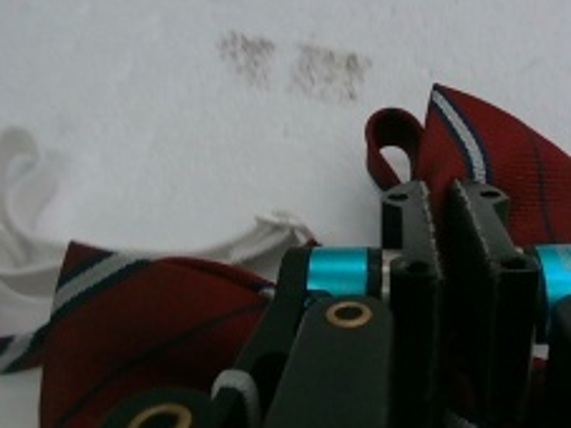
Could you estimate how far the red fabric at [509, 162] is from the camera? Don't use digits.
eleven centimetres
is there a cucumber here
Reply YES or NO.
NO
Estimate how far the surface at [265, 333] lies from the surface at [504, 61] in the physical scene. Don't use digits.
thirteen centimetres
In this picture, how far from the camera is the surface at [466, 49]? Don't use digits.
seventeen centimetres
